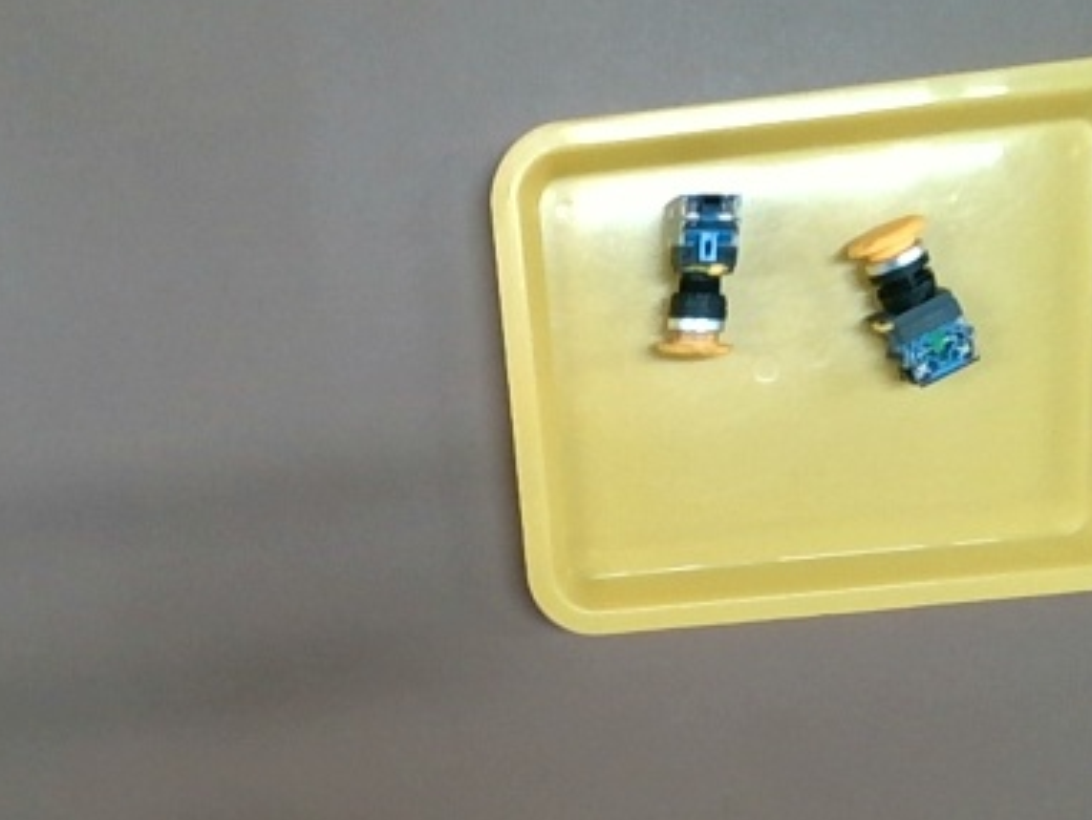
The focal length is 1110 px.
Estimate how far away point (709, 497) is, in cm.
60.9
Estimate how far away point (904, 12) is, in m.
0.54
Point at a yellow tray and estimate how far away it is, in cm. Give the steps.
Pixel: (775, 480)
Edge pixels: (829, 92), (879, 606)
Apparent size = √((879 − 829)² + (606 − 92)²) = 516 px
Actual size ≈ 26.2 cm
Distance from the camera = focal length × actual size / apparent size = 1110 × 26.2 / 516 = 56.4 cm
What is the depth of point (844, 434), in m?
0.60
